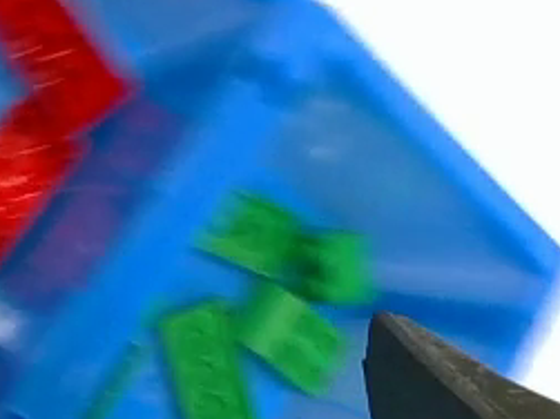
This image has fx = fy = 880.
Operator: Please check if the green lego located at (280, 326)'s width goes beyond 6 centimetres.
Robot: no
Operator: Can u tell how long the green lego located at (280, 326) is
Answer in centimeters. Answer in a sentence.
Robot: It's about 5.0 centimetres long.
